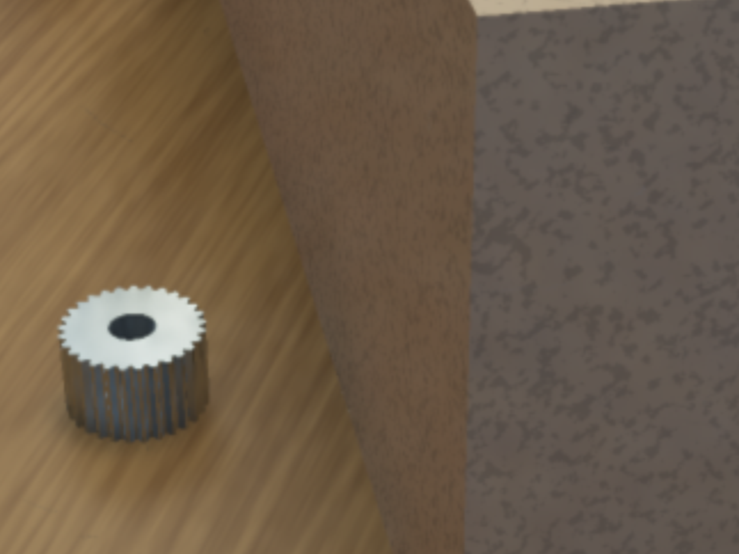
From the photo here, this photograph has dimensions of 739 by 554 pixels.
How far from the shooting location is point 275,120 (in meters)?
0.61

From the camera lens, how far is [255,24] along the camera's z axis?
63.6 centimetres

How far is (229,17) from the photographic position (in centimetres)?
70.1

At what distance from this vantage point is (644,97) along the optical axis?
0.36m

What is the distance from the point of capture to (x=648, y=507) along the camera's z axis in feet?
1.34

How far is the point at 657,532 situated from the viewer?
41.4 cm

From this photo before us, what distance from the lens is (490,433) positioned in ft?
1.28

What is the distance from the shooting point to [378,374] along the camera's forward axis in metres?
0.48
